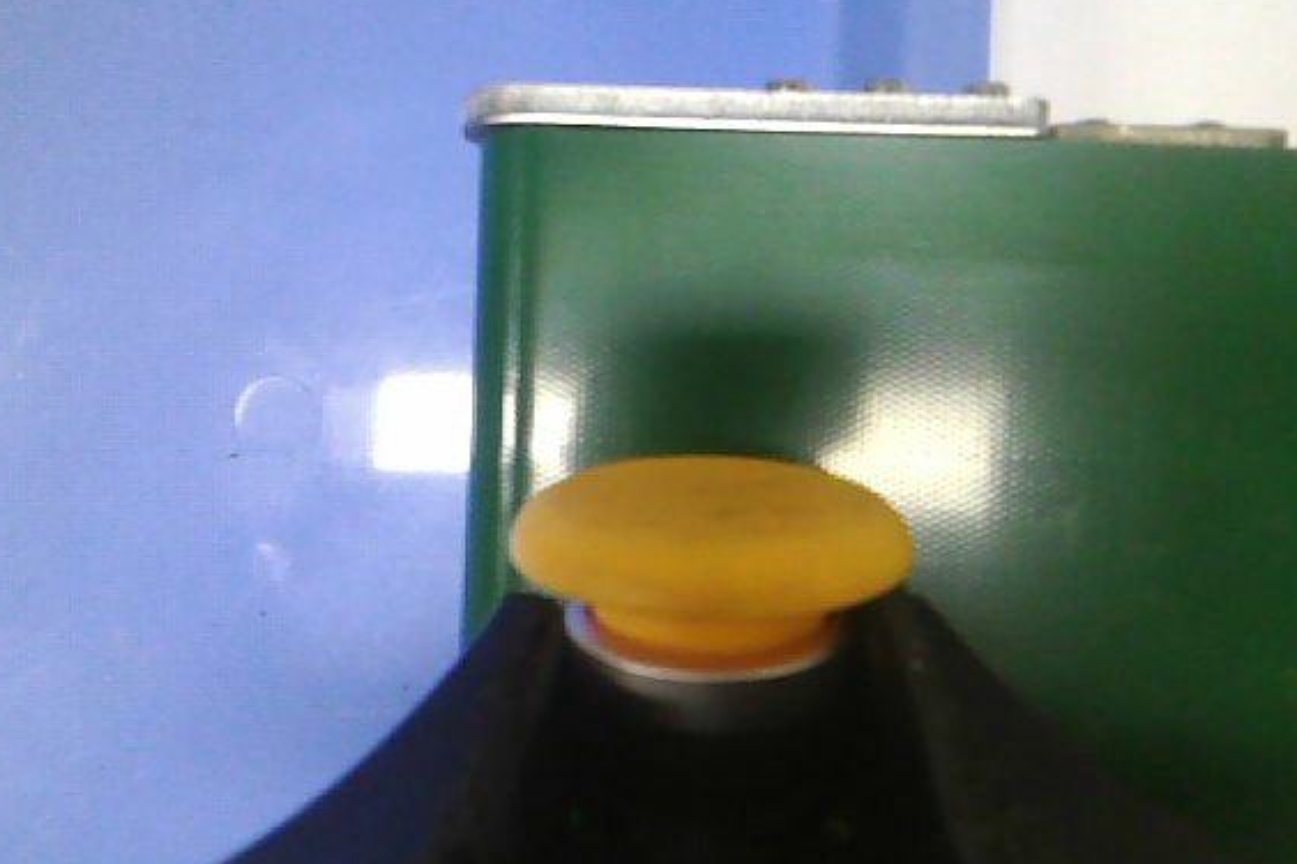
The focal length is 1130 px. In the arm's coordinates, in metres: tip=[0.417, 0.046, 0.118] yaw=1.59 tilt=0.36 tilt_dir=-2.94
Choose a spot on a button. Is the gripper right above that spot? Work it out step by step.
Button: pixel (710, 542)
Spot straight below the gripper: (707, 742)
Gap right in the picture ≈ 0.000 m
Gap up in the picture ≈ 0.021 m
Picture right, in the arm's axes = (cos(yaw), sin(yaw)) = (cos(1.59), sin(1.59)) = (-0.019, 1.000)
Picture up, in the arm's axes = (-sin(yaw), cos(yaw)) = (-1.000, -0.019)
Move = gap right × picture right + gap up × picture up = 0.000 × (-0.019, 1.000) + 0.021 × (-1.000, -0.019) = (-0.021, 0.000) m
Goal = tip + move = (0.417, 0.046) + (-0.021, 0.000) = (0.396, 0.046) m
Length of the move = √((-0.021)² + 0.000²) = 0.021 m
Lined up (within 0.02 m)? 0.021 ≥ 0.02, so no
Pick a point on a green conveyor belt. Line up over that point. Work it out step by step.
Green conveyor belt: pixel (1079, 491)
Spot straight below the gripper: (707, 742)
Gap right in the picture ≈ 0.046 m
Gap up in the picture ≈ 0.025 m
Picture right, in the arm's axes = (cos(yaw), sin(yaw)) = (cos(1.59), sin(1.59)) = (-0.019, 1.000)
Picture up, in the arm's axes = (-sin(yaw), cos(yaw)) = (-1.000, -0.019)
Move = gap right × picture right + gap up × picture up = 0.046 × (-0.019, 1.000) + 0.025 × (-1.000, -0.019) = (-0.026, 0.046) m
Goal = tip + move = (0.417, 0.046) + (-0.026, 0.046) = (0.391, 0.092) m
Length of the move = √((-0.026)² + 0.046²) = 0.053 m
Lined up to begin with (within 0.02 m)? 0.053 ≥ 0.02, so no
